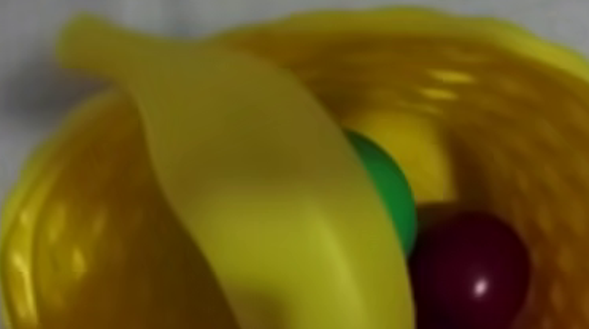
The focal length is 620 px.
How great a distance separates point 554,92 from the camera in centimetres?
16.2

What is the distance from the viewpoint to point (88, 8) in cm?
29.0

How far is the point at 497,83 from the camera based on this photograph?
183 millimetres

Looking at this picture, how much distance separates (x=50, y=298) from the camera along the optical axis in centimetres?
18.3

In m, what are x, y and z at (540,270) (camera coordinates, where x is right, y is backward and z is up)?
(0.093, -0.217, -0.040)

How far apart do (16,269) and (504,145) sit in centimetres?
17.3

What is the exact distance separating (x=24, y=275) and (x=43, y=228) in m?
0.016

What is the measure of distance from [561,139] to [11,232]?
0.562 ft

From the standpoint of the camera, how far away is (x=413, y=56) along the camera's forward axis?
0.183m

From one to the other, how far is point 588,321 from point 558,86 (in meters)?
0.088

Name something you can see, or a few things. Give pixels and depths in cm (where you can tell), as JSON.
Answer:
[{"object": "green pear", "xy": [388, 191]}, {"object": "dark maroon fruit", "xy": [470, 277], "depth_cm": 21.4}]

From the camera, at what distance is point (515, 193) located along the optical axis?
0.733 feet

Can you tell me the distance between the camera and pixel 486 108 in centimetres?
20.6

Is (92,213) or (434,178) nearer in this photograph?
(92,213)

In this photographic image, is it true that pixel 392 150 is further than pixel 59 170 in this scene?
Yes

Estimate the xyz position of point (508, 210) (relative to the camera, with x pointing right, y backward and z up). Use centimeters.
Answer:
(8.4, -23.0, -1.8)

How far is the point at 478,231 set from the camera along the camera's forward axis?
219mm
